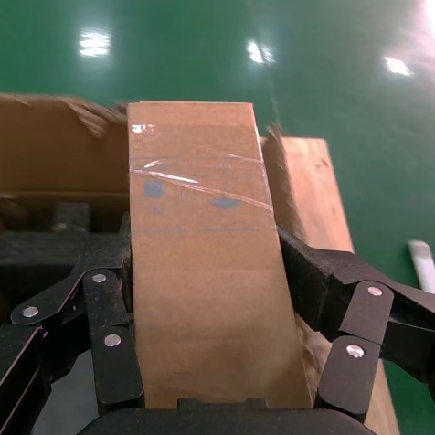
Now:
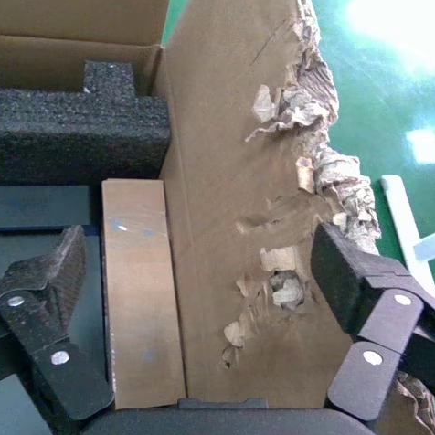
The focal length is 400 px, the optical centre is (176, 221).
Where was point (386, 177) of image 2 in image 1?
[414, 243]
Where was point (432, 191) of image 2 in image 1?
out of view
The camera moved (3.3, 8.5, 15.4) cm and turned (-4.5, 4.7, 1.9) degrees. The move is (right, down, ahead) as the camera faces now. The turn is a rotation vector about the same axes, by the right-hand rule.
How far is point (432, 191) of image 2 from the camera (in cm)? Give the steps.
In image 1: out of view, so can't triangulate
Estimated depth ≈ 136.4 cm
